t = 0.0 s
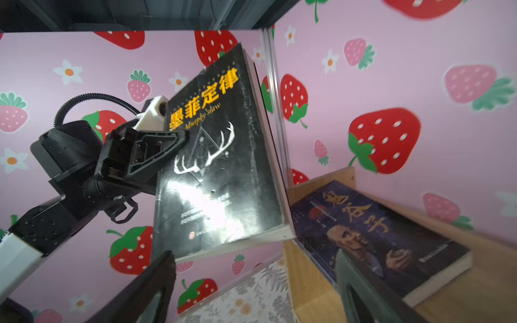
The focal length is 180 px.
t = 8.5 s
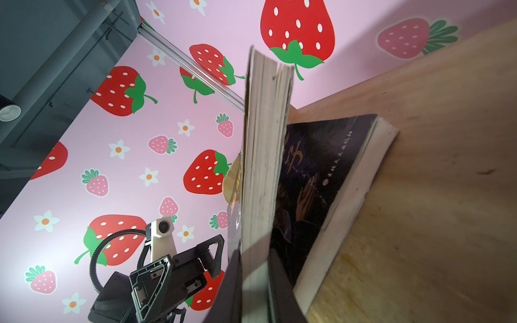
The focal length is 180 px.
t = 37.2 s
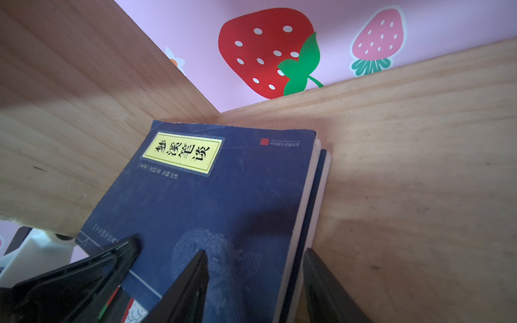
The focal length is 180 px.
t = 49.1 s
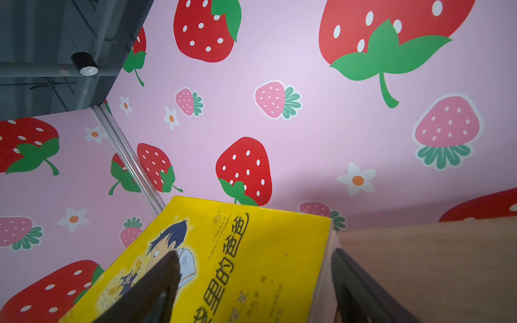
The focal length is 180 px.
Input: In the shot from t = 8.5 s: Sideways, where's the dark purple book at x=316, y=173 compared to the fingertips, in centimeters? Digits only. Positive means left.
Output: -5.2
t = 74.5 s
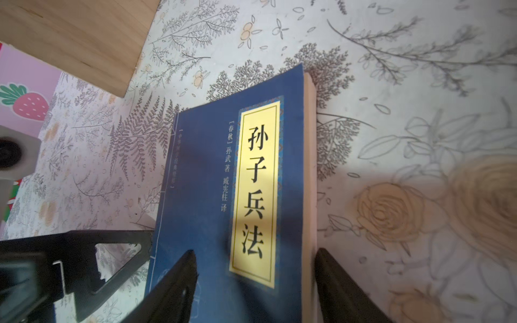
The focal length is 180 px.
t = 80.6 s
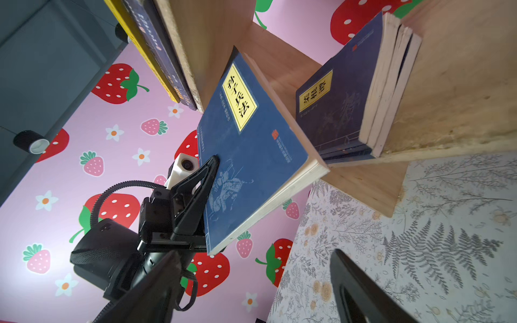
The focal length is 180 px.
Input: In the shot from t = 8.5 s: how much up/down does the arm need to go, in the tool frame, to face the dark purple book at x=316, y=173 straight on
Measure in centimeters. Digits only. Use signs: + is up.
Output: 1.0
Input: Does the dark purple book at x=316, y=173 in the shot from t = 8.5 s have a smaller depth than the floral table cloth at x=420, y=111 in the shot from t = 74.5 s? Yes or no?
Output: No
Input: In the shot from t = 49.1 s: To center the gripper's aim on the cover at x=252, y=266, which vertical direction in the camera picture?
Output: down
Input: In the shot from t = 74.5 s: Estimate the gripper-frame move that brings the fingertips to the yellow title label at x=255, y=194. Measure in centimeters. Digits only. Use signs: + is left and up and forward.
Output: (-0.1, 2.5, 2.1)
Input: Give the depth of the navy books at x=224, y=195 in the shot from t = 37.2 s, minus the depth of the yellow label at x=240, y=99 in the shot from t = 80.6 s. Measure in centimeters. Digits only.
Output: -7.0
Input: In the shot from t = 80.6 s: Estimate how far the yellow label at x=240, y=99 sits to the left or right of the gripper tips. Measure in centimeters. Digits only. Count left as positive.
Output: 1.4
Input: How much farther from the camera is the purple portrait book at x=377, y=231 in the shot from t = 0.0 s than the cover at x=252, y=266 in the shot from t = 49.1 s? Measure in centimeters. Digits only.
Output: 13.8
